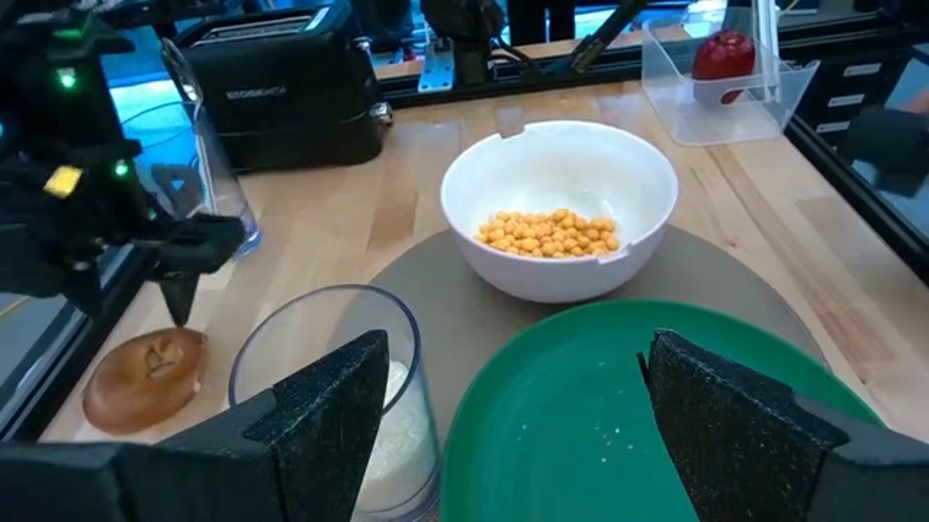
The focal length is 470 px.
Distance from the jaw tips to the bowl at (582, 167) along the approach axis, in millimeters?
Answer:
approximately 344 millimeters
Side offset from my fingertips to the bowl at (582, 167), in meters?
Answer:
right by 0.094 meters
